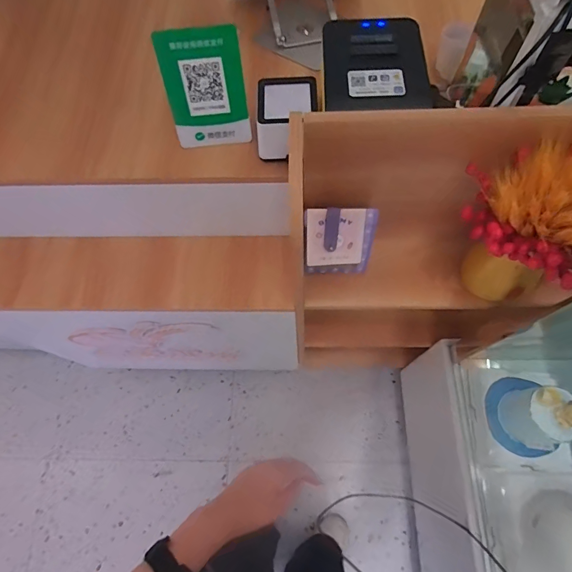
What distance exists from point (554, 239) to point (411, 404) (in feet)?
2.89

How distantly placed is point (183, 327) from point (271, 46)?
0.57 m

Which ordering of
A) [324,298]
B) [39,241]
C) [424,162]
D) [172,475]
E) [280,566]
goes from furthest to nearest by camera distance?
[172,475] → [280,566] → [39,241] → [324,298] → [424,162]

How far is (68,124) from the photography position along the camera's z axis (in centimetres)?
63.3

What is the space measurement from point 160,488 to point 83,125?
1087mm

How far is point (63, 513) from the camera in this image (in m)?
1.23

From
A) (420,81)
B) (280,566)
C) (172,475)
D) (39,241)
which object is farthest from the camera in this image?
(172,475)

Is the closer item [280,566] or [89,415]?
[280,566]

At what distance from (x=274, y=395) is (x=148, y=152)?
933 millimetres

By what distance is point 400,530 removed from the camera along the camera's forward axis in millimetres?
1151

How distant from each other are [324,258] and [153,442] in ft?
3.35

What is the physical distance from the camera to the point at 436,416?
116.7cm

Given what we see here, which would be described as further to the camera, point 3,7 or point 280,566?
point 280,566

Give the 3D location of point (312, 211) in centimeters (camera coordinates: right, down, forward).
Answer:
(3.9, -11.1, 57.2)

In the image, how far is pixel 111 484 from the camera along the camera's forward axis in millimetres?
1242

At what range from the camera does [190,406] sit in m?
1.33

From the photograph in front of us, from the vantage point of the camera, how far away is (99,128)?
0.64 metres

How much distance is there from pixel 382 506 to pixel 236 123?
1.15 meters

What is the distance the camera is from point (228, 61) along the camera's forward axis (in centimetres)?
53.8

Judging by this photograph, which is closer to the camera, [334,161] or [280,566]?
[334,161]

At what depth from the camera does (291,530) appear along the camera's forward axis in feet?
3.72

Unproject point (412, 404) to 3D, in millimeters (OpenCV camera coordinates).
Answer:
(403, 379, 1222)

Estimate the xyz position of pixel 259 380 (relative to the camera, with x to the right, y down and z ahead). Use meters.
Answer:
(-0.092, 0.330, 1.343)
